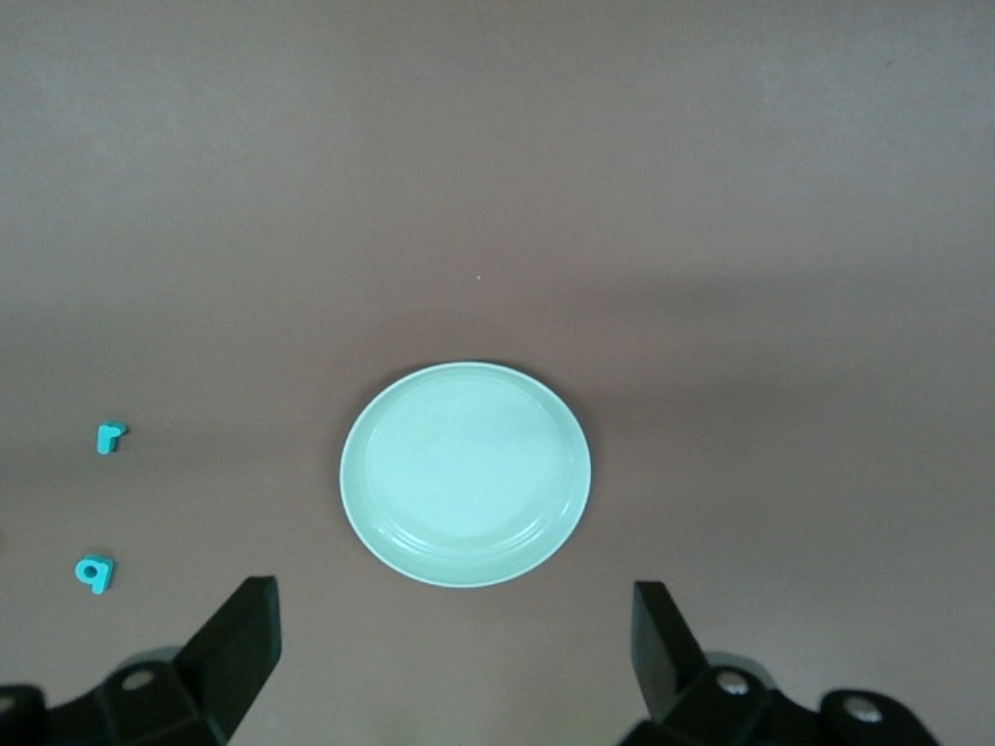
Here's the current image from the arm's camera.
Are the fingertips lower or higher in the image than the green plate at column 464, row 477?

Lower.

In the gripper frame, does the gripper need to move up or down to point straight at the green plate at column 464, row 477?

Down.

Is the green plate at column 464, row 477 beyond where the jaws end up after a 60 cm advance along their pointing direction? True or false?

False.

